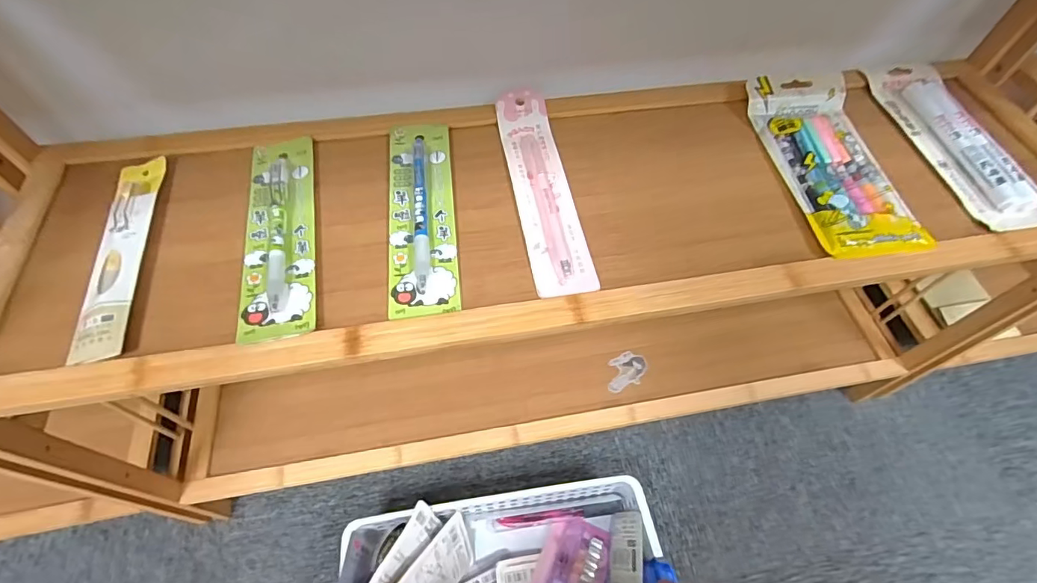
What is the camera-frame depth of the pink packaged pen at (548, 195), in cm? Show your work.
Edge pixels: (509, 93), (570, 295)
Actual size across the line of sight: about 16.7 cm
Size in pixels = sqrt((570 - 509)^2 + (295 - 93)^2) = 211 px
Focal length: about 490 px
Depth = focal length * actual size / size in pixels = 490 * 16.7 / 211 = 38.8 cm
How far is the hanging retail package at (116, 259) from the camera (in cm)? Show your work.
Edge pixels: (150, 159), (92, 362)
Actual size across the line of sight: about 14.8 cm
Size in pixels = sqrt((150 - 92)^2 + (362 - 159)^2) = 211 px
Depth = focal length * actual size / size in pixels = 490 * 14.8 / 211 = 34.4 cm
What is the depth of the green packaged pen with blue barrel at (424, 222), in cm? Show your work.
Edge pixels: (412, 126), (424, 316)
Actual size across the line of sight: about 14.3 cm
Size in pixels = sqrt((424 - 412)^2 + (316 - 126)^2) = 190 px
Depth = focal length * actual size / size in pixels = 490 * 14.3 / 190 = 36.9 cm
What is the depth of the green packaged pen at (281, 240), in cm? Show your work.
Edge pixels: (276, 143), (276, 339)
Actual size across the line of sight: about 14.2 cm
Size in pixels = 339 - 143 = 196 px
Depth = focal length * actual size / size in pixels = 490 * 14.2 / 196 = 35.5 cm
